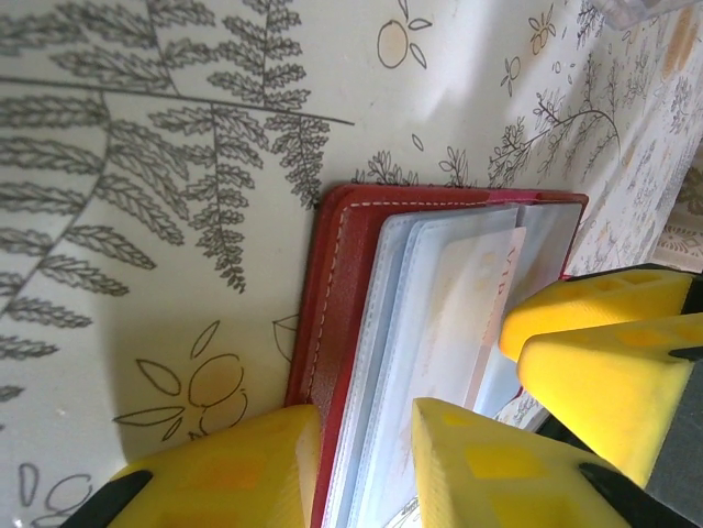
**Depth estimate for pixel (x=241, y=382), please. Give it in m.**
Close to 0.077 m.

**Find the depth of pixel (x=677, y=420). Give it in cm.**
Roughly 9.9 cm from the viewpoint.

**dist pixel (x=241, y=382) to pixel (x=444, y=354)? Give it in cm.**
Roughly 6.9 cm in a straight line.

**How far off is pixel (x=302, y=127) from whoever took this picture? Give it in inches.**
Its depth is about 2.7 in.

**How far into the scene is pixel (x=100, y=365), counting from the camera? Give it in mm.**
Approximately 57 mm.

